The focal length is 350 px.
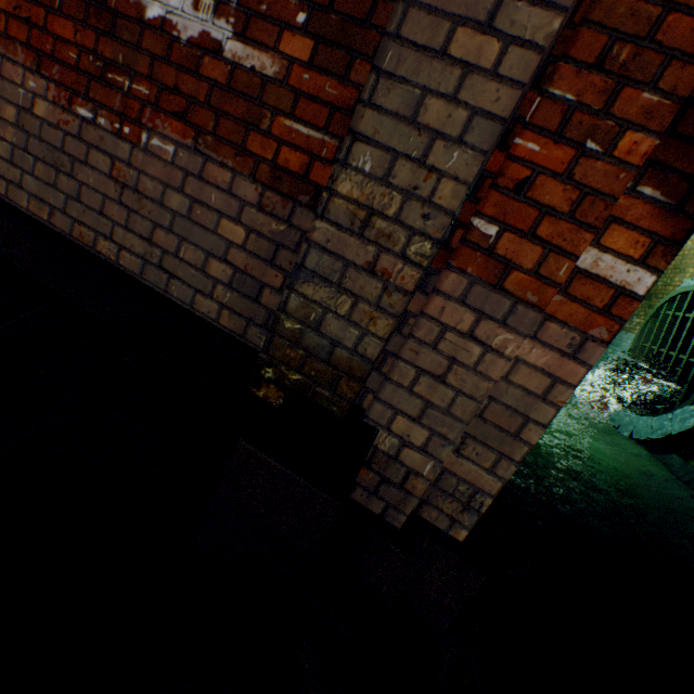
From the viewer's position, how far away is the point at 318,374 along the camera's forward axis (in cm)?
133

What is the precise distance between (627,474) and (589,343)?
18.2 feet

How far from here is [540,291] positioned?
3.73ft

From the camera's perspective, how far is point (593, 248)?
1.21m

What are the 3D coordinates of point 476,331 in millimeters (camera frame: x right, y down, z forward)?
(453, -55, 1214)

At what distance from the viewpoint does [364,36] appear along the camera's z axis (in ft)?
4.07

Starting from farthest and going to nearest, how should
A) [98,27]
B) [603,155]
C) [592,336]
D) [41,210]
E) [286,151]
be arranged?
[41,210] > [98,27] > [286,151] > [592,336] > [603,155]

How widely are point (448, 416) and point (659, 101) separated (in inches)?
44.0

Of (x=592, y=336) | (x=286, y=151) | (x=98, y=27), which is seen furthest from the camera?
(x=98, y=27)

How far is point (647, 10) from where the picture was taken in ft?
3.10

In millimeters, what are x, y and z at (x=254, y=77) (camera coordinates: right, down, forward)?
(-368, -1069, 1376)

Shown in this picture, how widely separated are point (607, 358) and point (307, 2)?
10.5 metres

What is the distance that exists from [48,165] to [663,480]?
7.58 metres

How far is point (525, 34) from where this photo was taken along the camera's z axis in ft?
3.10

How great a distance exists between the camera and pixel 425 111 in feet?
3.46

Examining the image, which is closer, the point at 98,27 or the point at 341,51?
the point at 341,51

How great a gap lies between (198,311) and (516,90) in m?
1.47

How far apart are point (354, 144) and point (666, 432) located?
282 inches

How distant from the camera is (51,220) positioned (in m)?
1.80

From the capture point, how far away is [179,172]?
5.07 feet

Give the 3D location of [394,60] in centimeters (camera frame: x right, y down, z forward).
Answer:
(14, -87, 105)

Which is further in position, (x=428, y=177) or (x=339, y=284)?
(x=339, y=284)

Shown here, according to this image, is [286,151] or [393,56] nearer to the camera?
[393,56]
